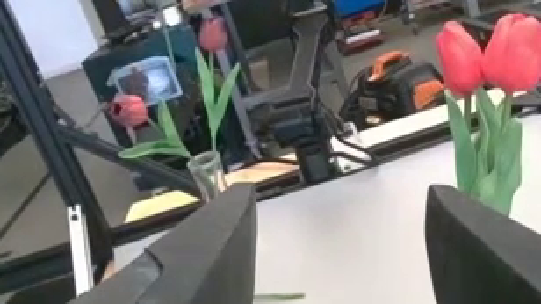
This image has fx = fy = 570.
Query: How much distance separates the camera from the spot at pixel x=308, y=11?
Result: ~0.96 metres
Query: How much distance separates the camera from the spot at pixel x=109, y=43?
Result: ~3.01 metres
Query: How much distance separates the camera from the spot at pixel x=79, y=32?
Result: ~4.96 metres
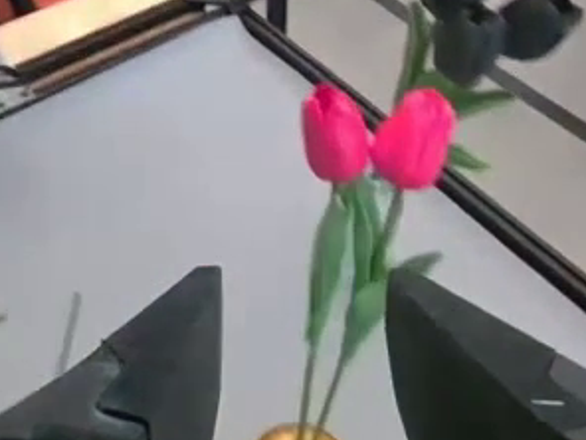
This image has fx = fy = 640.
Query: How much distance separates the camera from the spot at pixel x=547, y=213?
Result: ~1.77 metres
Query: How much distance separates the camera from the spot at pixel x=400, y=284?
Result: ~0.10 metres
Query: How much distance separates the camera from the spot at pixel x=163, y=113?
Result: ~0.71 metres
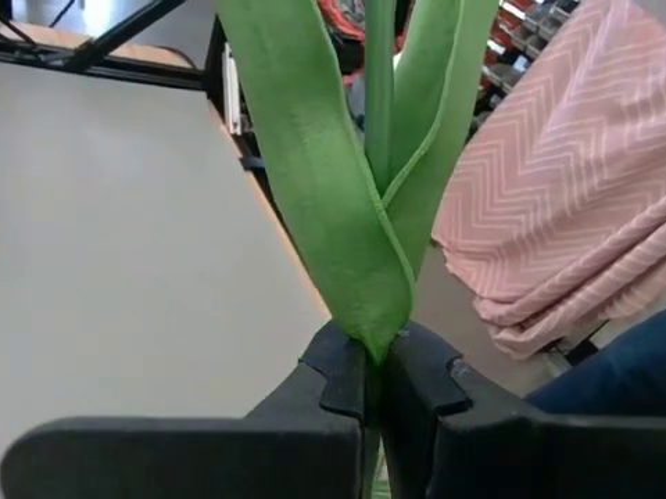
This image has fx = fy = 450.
Query: How much distance separates the camera from the spot at pixel x=496, y=395?
Result: ~0.06 metres
Query: How much distance separates the camera from the spot at pixel x=522, y=252?
Result: ~2.03 metres
Query: How much distance separates the camera from the spot at pixel x=294, y=121?
Result: ~0.09 metres
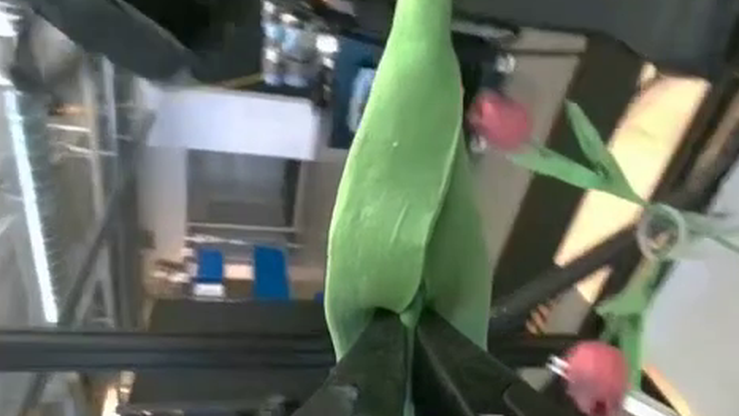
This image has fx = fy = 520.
Query: How much distance separates the camera from the spot at pixel x=297, y=188?
Result: ~5.01 metres
Query: How much distance separates the camera from the spot at pixel x=121, y=162?
Result: ~4.61 metres
Query: How much distance separates the camera from the spot at pixel x=335, y=292?
Result: ~0.10 metres
